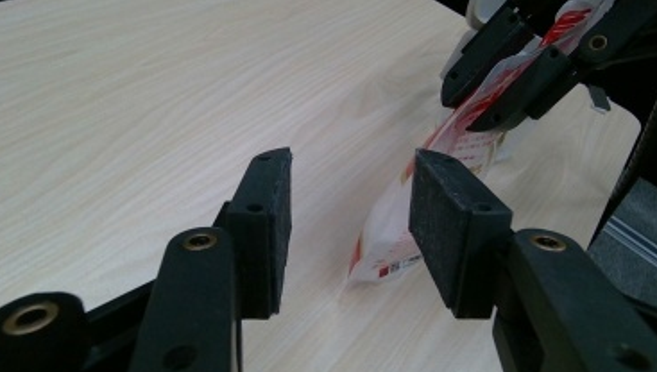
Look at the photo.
The surface at (273, 59) lies at roughly 16.8 inches from the camera.
The distance separating the surface at (613, 258) and the surface at (392, 226) is roughly 49.0 inches.
Of the surface at (434, 224) and the surface at (310, 167), the one in front from the camera's view is the surface at (434, 224).
Between the surface at (353, 33) and the surface at (104, 111), the greater distance from the camera belongs to the surface at (353, 33).
From where the picture was taken, the surface at (613, 258) is about 45.1 inches away.
Relative to the camera, the surface at (392, 226) sits at a depth of 8.6 inches.
